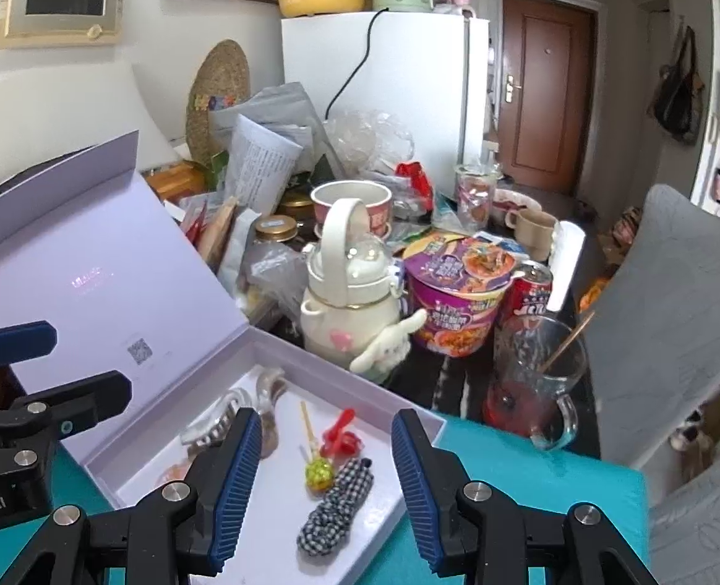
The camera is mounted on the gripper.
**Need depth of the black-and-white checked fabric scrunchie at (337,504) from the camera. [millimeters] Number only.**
260

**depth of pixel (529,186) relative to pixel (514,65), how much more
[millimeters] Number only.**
528

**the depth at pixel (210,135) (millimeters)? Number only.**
571

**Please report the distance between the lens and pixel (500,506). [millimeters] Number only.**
71

